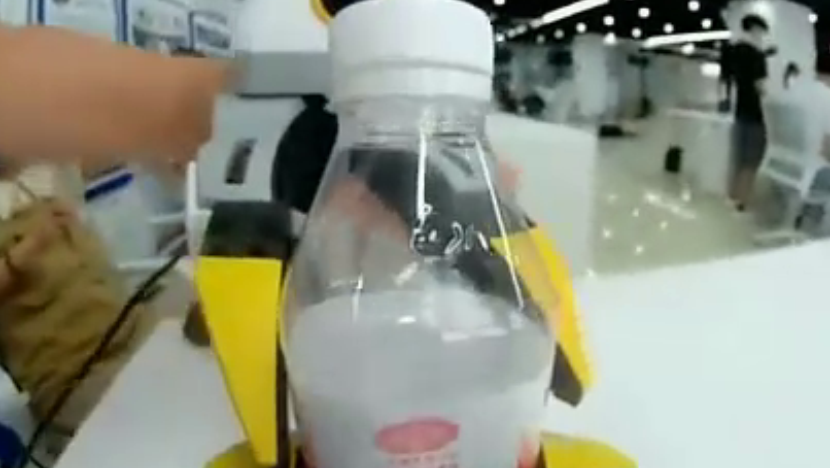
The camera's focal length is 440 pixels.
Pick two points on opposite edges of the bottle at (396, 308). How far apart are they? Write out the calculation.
Physical size ≈ 4.8 cm
Edges: (284, 300), (555, 320)
Size in pixels = √((555 - 284)² + (320 - 300)²) = 272 px
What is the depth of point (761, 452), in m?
0.19
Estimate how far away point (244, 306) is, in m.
0.09
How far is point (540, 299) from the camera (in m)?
0.07
